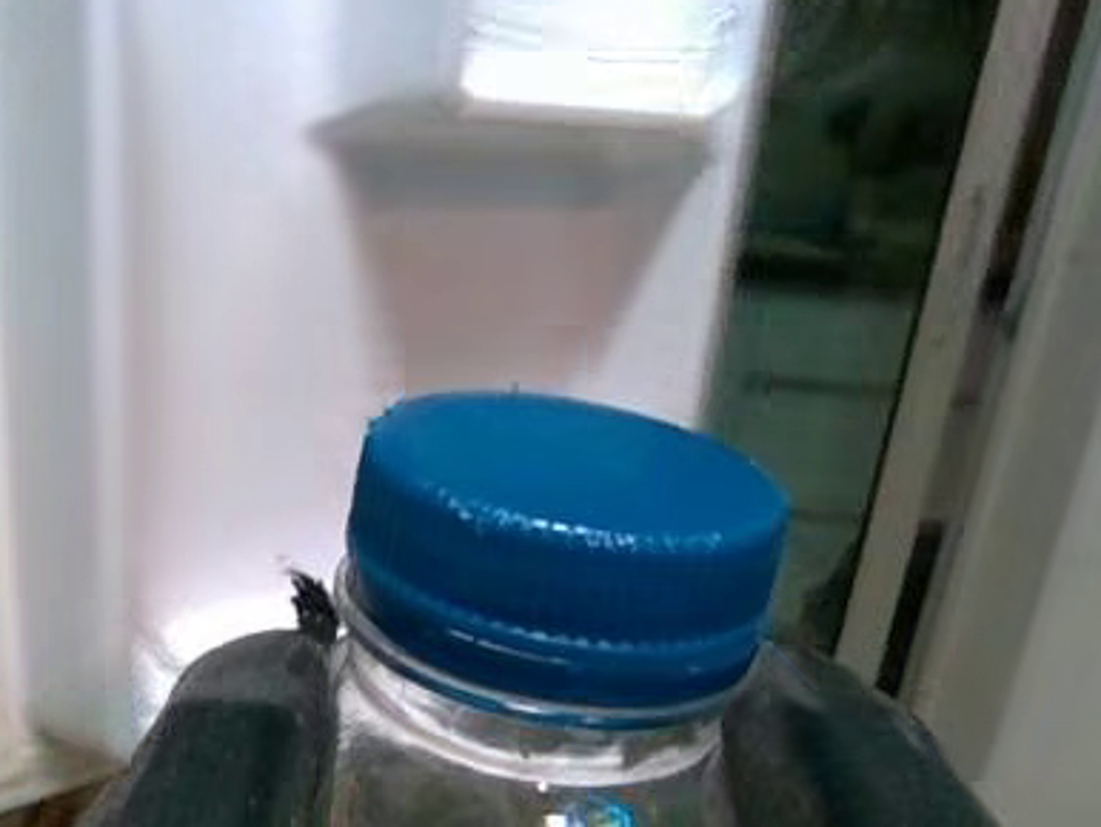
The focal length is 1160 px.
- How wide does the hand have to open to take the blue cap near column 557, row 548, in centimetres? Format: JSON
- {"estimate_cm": 2.8}
